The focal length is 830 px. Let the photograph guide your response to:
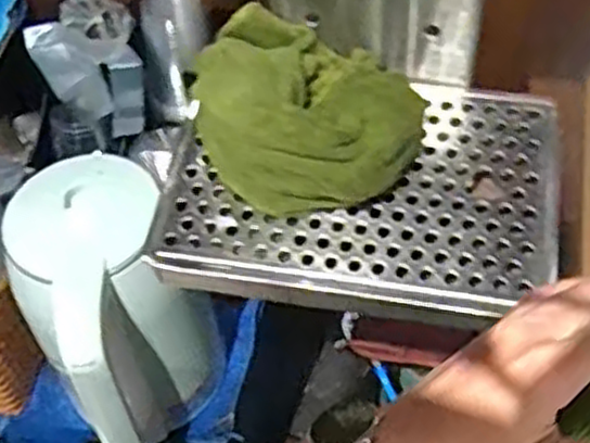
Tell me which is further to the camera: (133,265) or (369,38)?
(133,265)

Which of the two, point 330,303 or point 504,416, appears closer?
point 504,416

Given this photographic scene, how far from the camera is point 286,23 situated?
1.657ft

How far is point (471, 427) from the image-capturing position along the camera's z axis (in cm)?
33.5

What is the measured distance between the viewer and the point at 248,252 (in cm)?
48.7

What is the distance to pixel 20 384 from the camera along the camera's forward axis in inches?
32.03

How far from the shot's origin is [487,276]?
0.47 meters

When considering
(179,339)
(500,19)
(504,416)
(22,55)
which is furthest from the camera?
(22,55)

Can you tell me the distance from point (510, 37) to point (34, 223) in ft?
1.64

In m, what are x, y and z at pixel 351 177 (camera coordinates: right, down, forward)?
(0.032, -0.025, 0.462)

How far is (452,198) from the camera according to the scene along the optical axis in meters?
0.49

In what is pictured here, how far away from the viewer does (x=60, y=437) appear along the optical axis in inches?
35.31

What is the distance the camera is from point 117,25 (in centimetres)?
91.0

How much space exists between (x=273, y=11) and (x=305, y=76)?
0.05 metres

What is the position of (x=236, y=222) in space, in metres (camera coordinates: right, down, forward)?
(-0.035, 0.000, 0.498)

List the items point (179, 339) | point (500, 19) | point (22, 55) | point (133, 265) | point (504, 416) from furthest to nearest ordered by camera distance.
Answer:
point (22, 55), point (500, 19), point (179, 339), point (133, 265), point (504, 416)

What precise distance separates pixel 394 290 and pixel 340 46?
163 mm

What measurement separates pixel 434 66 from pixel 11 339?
0.47 m

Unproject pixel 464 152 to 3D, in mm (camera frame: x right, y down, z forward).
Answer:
(105, -43, 510)

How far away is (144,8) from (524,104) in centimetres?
47.1

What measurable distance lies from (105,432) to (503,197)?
1.455 feet

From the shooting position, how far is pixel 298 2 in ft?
1.63

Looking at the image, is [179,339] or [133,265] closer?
[133,265]
